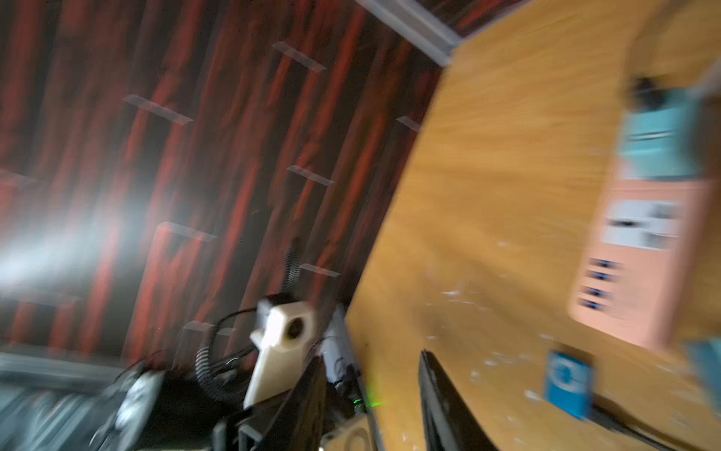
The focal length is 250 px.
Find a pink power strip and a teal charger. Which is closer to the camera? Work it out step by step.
Pink power strip: at (634, 268), depth ≈ 17.6 cm
Teal charger: at (659, 149), depth ≈ 15.1 cm
Compare the depths: 15.1 < 17.6
Closer: teal charger
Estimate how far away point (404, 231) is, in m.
0.541
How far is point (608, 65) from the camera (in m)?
0.260
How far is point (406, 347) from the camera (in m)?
0.420
